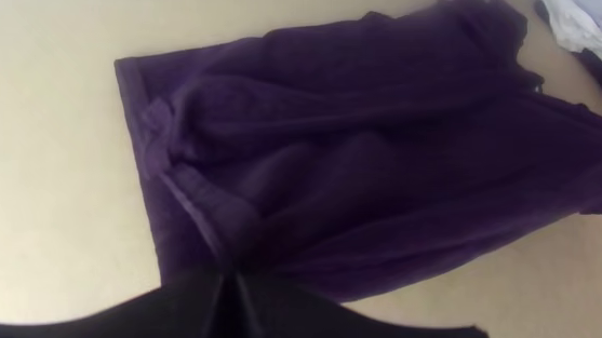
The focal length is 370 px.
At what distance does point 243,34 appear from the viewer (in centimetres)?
34.5

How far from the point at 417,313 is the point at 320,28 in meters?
0.275

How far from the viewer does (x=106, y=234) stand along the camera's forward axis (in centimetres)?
22.3

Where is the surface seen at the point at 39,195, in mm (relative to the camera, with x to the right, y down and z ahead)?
(-186, 19, 220)

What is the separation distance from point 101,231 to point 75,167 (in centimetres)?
5.6

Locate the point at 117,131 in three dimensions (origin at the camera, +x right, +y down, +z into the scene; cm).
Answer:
(-14.0, -3.0, 26.1)

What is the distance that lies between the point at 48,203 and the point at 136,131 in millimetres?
88

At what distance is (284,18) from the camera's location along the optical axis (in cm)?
37.2

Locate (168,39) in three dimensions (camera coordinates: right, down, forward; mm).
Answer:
(-121, -124, 320)

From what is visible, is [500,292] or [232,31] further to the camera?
[232,31]

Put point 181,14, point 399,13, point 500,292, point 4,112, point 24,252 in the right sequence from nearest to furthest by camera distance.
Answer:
point 24,252 < point 4,112 < point 500,292 < point 181,14 < point 399,13

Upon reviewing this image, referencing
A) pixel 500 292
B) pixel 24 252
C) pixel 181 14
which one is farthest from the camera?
pixel 181 14

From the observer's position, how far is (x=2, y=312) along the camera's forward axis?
0.174 metres

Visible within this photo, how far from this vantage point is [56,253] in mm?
206

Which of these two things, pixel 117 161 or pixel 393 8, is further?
pixel 393 8

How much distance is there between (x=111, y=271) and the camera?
0.212 m

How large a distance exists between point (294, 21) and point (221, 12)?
78mm

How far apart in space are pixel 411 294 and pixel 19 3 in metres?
0.490

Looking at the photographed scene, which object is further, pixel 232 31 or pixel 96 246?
pixel 232 31

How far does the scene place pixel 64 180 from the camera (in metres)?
0.230

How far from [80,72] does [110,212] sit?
140 mm

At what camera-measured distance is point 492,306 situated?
27.5 cm

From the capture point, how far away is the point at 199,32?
0.333 metres
